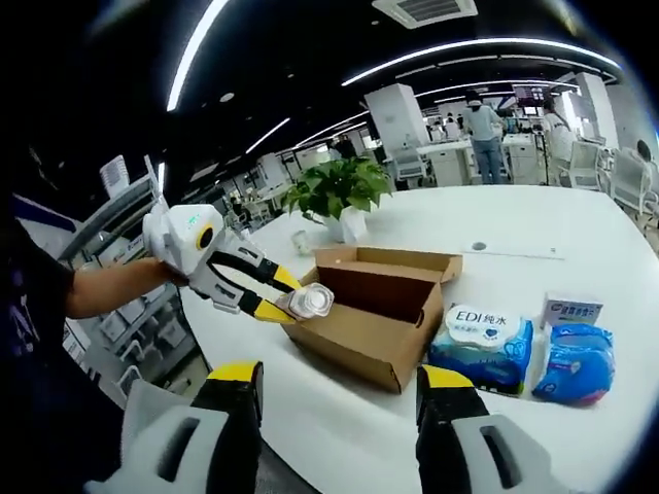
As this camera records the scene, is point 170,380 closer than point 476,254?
No

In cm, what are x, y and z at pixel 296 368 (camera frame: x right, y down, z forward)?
(-8.5, 19.8, 37.5)

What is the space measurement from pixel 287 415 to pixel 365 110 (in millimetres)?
6361

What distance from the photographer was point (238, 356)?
45.7 cm

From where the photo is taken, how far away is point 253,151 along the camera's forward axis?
215.40 inches

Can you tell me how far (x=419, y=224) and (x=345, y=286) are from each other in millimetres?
400

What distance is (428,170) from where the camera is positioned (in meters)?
2.88

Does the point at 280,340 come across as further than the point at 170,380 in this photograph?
No

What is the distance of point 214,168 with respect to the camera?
4955 millimetres

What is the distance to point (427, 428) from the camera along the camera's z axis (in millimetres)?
61

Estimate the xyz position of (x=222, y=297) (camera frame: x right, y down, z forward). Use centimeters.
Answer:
(-12.9, 3.6, 21.1)

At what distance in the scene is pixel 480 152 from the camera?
6.577 feet

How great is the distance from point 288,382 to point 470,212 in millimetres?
745

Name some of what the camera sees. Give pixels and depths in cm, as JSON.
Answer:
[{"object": "open brown cardboard shoe box", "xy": [376, 319], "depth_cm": 41.5}]

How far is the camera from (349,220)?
0.75 meters

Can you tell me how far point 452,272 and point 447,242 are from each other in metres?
0.24

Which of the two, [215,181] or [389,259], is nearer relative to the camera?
[389,259]

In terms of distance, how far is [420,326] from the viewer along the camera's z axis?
269mm
